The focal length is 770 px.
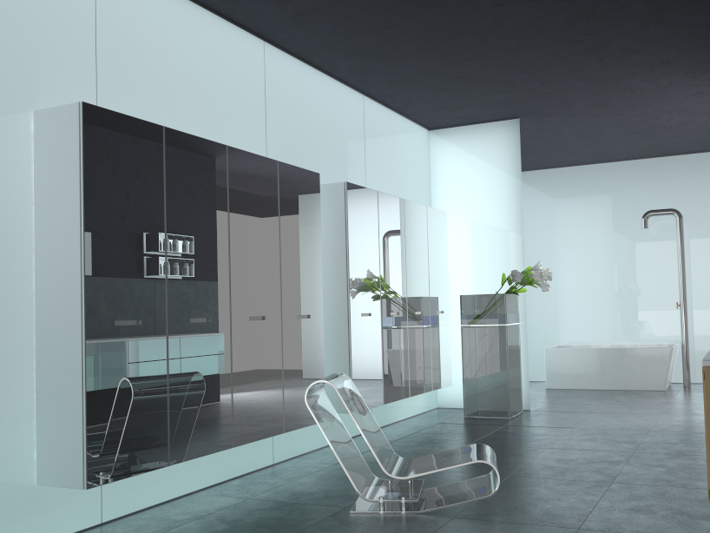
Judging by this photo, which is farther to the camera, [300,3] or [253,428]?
[300,3]

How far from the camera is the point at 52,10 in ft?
16.0

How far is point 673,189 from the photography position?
496 inches

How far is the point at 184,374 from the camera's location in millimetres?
5164

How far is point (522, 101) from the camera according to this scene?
918 centimetres

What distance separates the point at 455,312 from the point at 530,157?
3731mm

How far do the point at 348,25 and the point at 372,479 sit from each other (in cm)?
380

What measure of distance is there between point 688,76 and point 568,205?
517cm

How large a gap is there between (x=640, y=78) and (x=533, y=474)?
15.5ft

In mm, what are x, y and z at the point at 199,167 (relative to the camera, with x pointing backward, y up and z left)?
(-5424, 686, 1085)

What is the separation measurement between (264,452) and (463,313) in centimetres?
358

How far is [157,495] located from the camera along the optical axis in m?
5.45

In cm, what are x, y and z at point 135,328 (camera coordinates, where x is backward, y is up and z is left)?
(-479, -38, 135)

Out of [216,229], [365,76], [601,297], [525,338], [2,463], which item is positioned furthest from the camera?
[601,297]

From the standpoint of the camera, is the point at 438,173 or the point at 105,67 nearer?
the point at 105,67

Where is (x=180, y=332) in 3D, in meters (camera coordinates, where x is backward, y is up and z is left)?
(-5.16, -0.44, 1.16)

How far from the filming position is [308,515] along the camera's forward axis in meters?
5.01

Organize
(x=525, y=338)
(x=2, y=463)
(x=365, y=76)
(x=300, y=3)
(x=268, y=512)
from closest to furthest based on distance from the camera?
(x=2, y=463) → (x=268, y=512) → (x=300, y=3) → (x=365, y=76) → (x=525, y=338)

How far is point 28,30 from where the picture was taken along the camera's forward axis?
4694mm

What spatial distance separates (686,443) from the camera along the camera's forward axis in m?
7.09

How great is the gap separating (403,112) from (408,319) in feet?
8.91

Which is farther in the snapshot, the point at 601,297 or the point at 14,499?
the point at 601,297

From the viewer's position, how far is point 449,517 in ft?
15.8
